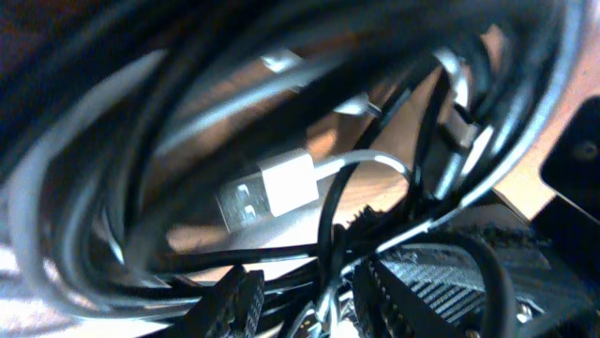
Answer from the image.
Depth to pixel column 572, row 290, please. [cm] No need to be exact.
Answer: 10 cm
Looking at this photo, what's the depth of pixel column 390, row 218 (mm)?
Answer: 107 mm
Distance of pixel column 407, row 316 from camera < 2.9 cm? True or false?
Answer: false
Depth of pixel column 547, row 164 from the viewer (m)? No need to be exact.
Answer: 0.13 m
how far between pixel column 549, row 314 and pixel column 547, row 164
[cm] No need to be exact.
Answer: 6 cm
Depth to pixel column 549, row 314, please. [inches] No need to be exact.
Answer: 4 in
